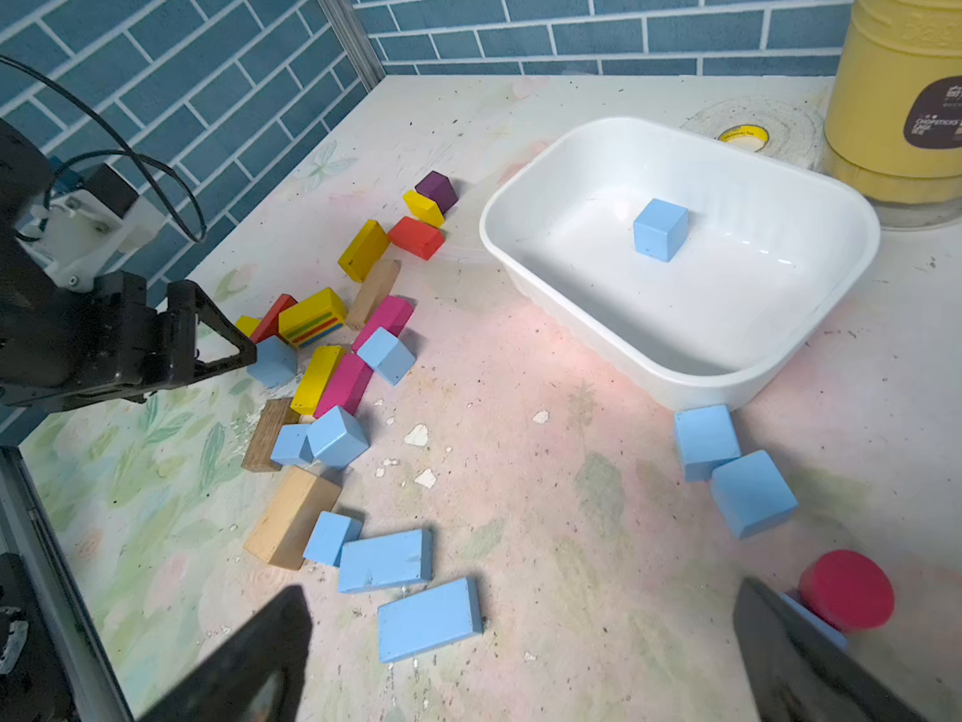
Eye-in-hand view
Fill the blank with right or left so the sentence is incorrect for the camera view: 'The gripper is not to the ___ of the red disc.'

left

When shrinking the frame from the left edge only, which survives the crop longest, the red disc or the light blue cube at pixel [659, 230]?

the red disc

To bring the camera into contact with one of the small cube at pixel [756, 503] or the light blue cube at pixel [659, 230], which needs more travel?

the light blue cube

